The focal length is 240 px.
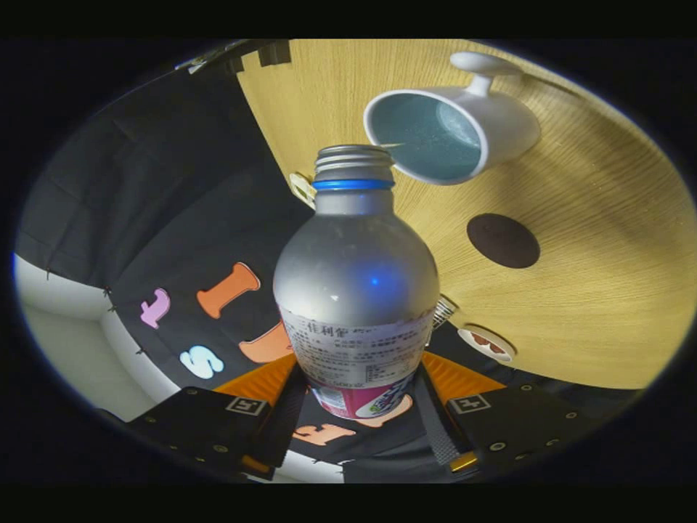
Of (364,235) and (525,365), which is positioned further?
(525,365)

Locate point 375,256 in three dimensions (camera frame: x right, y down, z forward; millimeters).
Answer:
(8, -2, 74)

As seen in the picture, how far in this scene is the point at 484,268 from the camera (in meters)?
0.265

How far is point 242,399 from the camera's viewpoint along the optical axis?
70mm

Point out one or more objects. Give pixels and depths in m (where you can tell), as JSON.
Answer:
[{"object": "uncapped bottle", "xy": [353, 290], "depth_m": 0.071}, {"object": "wooden table", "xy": [592, 290]}, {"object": "cup", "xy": [454, 131]}, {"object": "coaster", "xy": [503, 240], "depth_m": 0.201}]

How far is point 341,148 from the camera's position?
2.94 inches

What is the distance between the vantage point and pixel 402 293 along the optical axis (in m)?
0.074

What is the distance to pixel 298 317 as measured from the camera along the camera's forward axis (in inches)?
3.10

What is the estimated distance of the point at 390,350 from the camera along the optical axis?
0.263ft

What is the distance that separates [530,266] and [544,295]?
0.049 meters

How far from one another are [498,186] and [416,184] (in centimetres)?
10.6

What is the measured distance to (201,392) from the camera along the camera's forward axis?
69 millimetres

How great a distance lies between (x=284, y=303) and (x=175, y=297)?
0.731m

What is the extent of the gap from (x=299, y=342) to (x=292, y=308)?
0.81 inches

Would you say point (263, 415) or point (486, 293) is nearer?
point (263, 415)

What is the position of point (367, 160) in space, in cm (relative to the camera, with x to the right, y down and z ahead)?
(0.6, -3.9, 7.4)

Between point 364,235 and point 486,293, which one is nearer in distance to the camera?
point 364,235

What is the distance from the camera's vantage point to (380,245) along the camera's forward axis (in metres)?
0.075
